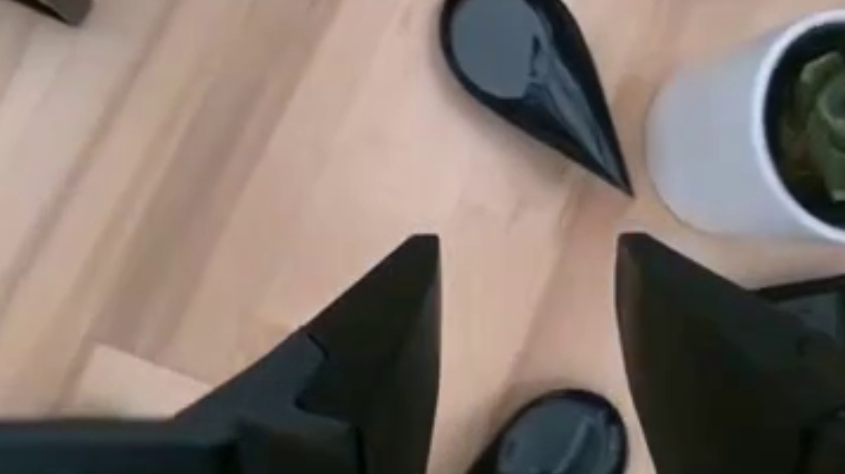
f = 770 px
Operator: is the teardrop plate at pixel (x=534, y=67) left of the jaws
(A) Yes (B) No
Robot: (B)
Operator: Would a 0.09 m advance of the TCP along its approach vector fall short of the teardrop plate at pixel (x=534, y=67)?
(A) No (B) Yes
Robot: (B)
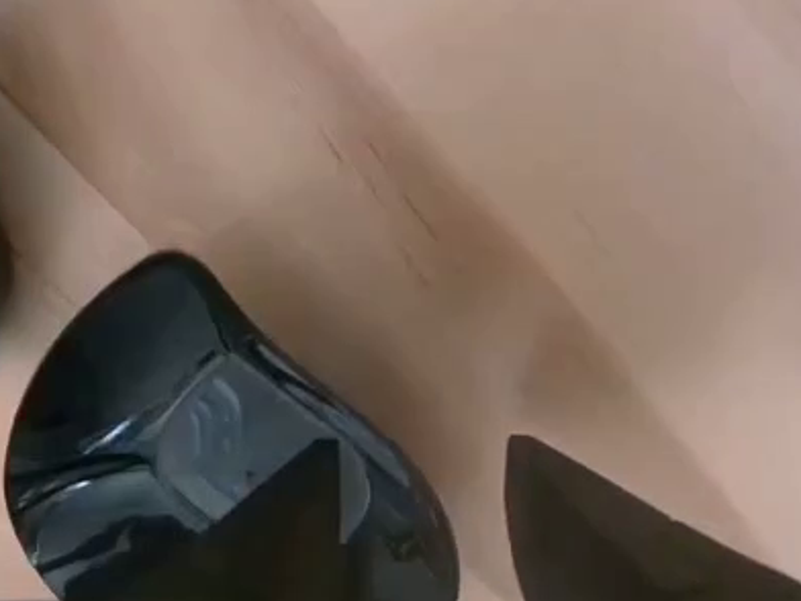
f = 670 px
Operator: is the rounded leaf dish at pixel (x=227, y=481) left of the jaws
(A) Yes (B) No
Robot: (A)
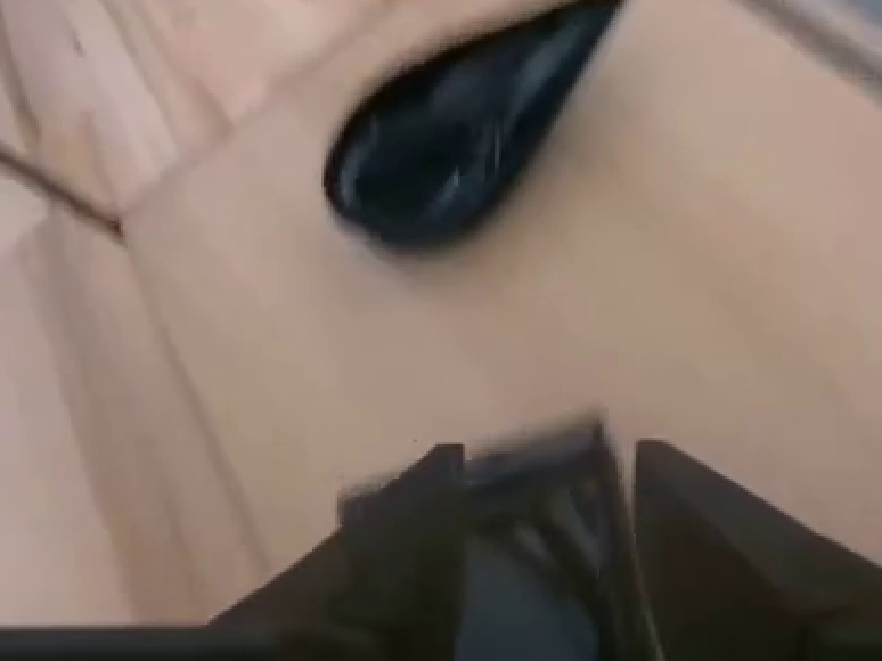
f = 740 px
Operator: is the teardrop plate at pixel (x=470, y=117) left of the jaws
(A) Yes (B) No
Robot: (A)
